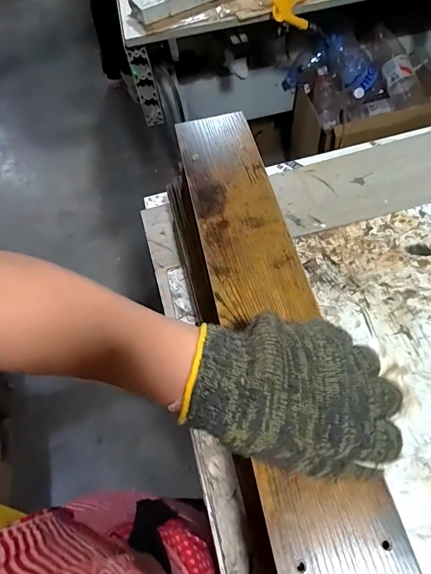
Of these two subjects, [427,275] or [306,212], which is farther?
[306,212]

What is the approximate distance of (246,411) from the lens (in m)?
0.236

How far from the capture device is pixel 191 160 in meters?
0.457

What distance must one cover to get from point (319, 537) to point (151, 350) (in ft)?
0.537

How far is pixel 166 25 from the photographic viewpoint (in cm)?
94.4

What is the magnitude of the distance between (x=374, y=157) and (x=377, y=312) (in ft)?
0.930

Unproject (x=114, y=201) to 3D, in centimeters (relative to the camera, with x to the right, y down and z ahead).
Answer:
(-48.8, -41.4, 194.2)

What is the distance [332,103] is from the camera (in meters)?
1.408

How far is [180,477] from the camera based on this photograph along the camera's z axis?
131.1cm

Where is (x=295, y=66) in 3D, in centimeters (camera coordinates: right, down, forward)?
(28.8, -79.7, 141.8)

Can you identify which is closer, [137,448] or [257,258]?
[257,258]

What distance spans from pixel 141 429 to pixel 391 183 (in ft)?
3.655

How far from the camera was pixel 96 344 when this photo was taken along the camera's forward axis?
0.258m

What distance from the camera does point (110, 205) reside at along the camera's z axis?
194.5 centimetres

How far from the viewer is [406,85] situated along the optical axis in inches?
51.57

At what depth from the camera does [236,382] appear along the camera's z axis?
242 mm

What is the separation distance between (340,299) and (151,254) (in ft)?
0.884

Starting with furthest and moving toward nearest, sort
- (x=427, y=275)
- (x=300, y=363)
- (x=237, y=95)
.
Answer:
(x=237, y=95) → (x=427, y=275) → (x=300, y=363)

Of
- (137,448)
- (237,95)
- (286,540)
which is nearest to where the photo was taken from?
(286,540)

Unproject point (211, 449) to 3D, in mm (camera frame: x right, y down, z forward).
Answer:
(-4, 171, 436)

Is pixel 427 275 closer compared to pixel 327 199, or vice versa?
pixel 427 275

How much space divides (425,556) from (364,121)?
125.7 centimetres

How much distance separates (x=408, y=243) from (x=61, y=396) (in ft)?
4.642
